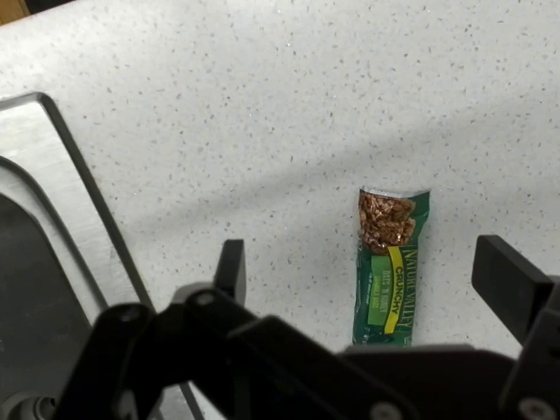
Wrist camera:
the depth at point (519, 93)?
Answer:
11.6 inches.
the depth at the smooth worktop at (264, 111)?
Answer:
11.3 inches.
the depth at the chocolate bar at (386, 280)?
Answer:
11.7 inches.
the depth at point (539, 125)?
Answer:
11.9 inches.
